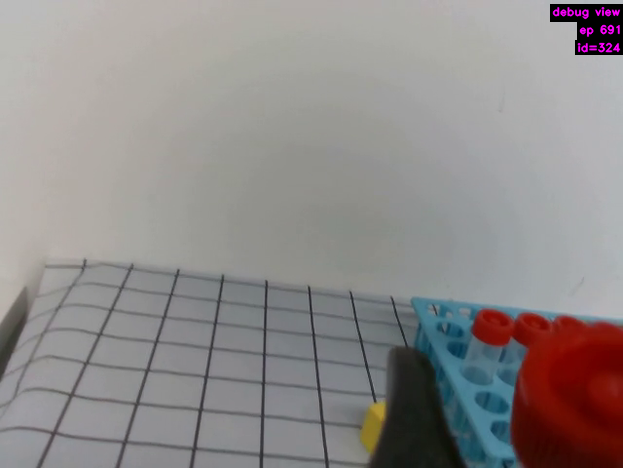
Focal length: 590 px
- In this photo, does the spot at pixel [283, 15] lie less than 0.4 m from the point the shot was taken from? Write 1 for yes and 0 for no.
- 0
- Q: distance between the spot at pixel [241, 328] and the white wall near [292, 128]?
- 0.214 m.
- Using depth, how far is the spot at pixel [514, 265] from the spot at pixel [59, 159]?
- 0.523 m.
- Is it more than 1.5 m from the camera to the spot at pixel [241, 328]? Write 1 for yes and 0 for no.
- 0
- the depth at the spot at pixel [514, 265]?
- 0.705 m.
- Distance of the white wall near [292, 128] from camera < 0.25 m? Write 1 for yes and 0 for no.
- 0
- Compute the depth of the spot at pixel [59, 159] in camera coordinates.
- 0.626 m.
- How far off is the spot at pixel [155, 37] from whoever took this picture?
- 0.573 m.
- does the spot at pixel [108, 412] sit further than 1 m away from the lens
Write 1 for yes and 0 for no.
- 0
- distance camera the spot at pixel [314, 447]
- 0.473 m.
